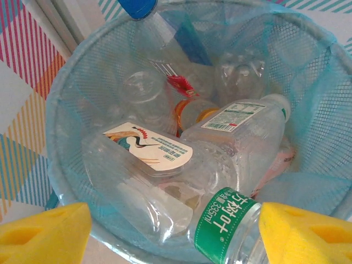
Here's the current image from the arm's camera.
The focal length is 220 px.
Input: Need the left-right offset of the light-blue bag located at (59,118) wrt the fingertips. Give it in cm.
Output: 10 cm to the left.
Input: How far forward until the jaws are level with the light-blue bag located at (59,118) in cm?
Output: 11 cm.
